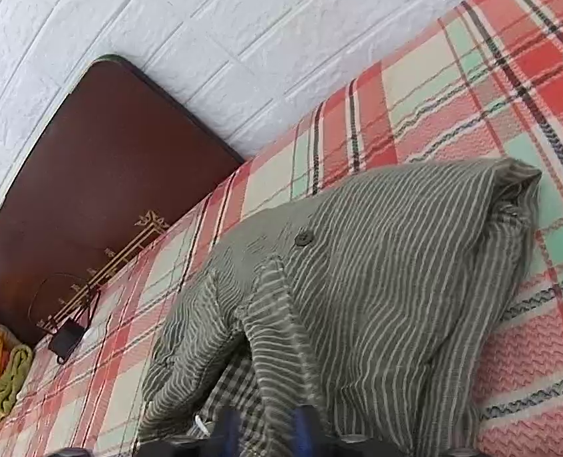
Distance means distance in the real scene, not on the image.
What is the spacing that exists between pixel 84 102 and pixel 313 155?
13.14 inches

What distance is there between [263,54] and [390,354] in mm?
460

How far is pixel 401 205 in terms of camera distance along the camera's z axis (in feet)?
0.775

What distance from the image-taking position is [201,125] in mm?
629

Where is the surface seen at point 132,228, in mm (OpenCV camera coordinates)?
(-232, -4, 760)

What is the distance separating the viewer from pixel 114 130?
0.642 metres

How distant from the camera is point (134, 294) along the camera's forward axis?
66.1cm

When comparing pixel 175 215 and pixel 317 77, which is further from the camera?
pixel 175 215

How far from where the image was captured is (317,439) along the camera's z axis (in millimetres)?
103

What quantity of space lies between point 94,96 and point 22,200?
10.53 inches

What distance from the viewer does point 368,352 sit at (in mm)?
186

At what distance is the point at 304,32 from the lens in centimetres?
53.7

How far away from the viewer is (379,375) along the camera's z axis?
175 millimetres

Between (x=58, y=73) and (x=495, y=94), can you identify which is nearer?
(x=495, y=94)

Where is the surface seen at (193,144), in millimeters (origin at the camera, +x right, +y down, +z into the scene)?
(-112, -111, 640)

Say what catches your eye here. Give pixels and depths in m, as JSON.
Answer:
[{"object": "striped shirt", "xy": [363, 280], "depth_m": 0.215}]

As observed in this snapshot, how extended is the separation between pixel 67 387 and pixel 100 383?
5.62 inches
